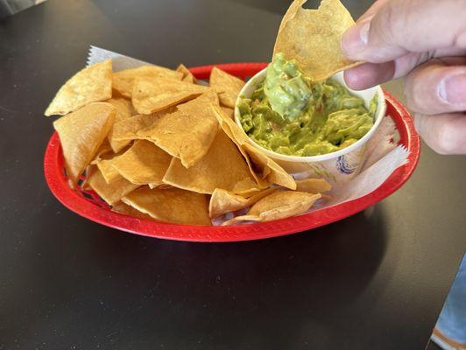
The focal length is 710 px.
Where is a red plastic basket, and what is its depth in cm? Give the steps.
Position in the image: (238, 231)
Edges: (62, 202), (414, 168)
Span in the image = sqrt((414 - 62)**2 + (202 - 168)**2) = 354 px
Physical span ~ 22.0 cm
Distance = focal length * physical span / span in the image = 710 * 22.0 / 354 = 44.1 cm
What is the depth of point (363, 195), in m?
0.44
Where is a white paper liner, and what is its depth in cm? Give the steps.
Position in the image: (339, 192)
Edges: (87, 61), (389, 174)
Span in the image = sqrt((389 - 87)**2 + (174 - 61)**2) = 322 px
Physical span ~ 21.0 cm
Distance = focal length * physical span / span in the image = 710 * 21.0 / 322 = 46.3 cm
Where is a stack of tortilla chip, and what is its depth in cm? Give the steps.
Position in the image: (169, 149)
Edges: (53, 99), (311, 204)
Span in the image = sqrt((311 - 53)**2 + (204 - 99)**2) = 279 px
Physical span ~ 18.1 cm
Distance = focal length * physical span / span in the image = 710 * 18.1 / 279 = 46.1 cm
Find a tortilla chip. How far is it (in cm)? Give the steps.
Position in the image: (278, 206)
Edges: (222, 224), (320, 195)
Span in the image = sqrt((320 - 222)**2 + (224 - 195)**2) = 102 px
Physical span ~ 6.1 cm
Distance = focal length * physical span / span in the image = 710 * 6.1 / 102 = 42.5 cm
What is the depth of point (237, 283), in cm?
44.1
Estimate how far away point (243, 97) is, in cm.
49.8
